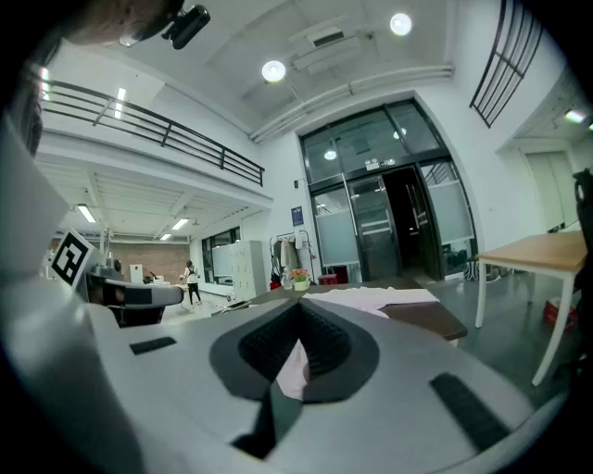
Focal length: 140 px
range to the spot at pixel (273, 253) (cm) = 313
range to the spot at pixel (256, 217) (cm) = 406
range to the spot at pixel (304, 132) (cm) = 374
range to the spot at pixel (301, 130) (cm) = 360
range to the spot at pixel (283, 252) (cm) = 290
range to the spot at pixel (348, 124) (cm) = 318
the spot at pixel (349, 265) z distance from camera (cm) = 303
